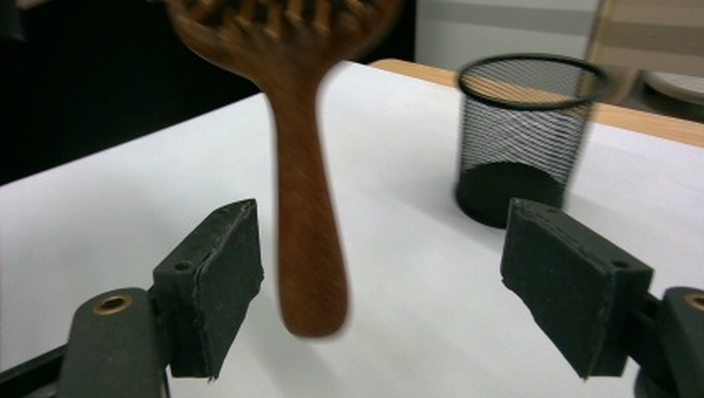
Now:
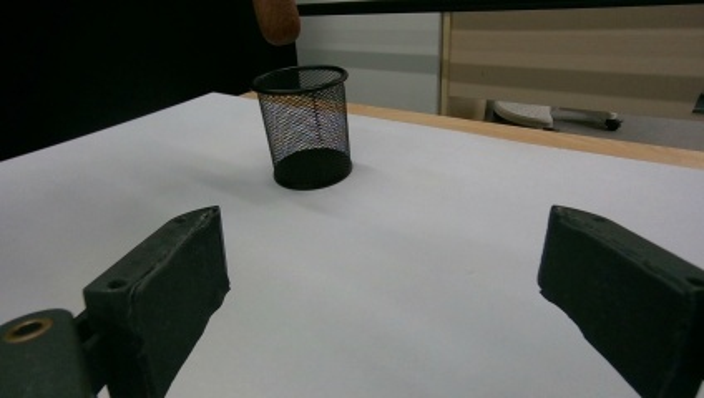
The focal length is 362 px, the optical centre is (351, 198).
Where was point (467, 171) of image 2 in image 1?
out of view
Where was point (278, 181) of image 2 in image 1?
[463, 208]
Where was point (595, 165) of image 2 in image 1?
out of view
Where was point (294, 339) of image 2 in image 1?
out of view
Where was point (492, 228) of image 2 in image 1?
out of view
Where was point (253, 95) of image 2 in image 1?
[388, 64]
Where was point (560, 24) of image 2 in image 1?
out of view
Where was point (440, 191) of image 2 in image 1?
out of view
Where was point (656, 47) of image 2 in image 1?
out of view
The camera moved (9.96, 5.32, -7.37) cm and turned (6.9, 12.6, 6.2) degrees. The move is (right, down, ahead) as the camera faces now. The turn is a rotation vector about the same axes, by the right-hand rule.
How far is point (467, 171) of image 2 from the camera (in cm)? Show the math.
Match in image 1: out of view, so can't triangulate
Depth ≈ 35.5 cm
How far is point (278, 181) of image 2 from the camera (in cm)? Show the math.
Match in image 1: (463, 208)
Lens distortion: small
With the camera's turn undone = (463, 208) rotated by (-6.9, -12.6, -6.2) degrees = (383, 243)
Parallax in x = 383 - 278 = 105 px
Pixels from centre = 383 - 351 = 32 px
Depth = (focal length * move right - pixels from centre * move ahead) / parallax = (362 * 9.96 - 32 * (-7.37)) / 105 = (3605.52 - (-235.84)) / 105 = 3841.36 / 105 = 36.6 cm
